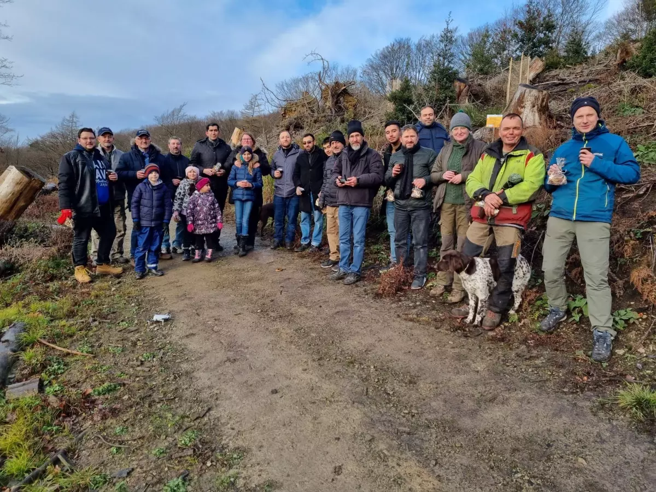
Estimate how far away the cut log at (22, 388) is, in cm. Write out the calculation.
Opposite edges: (5, 393), (42, 384)
Physical size ≈ 35.2 cm
Apparent size = √((42 - 5)² + (393 - 384)²) = 38 px
Focal length ≈ 370 px
Distance from the camera = focal length · physical size / apparent size = 370 · 35.2 / 38 = 342.7 cm
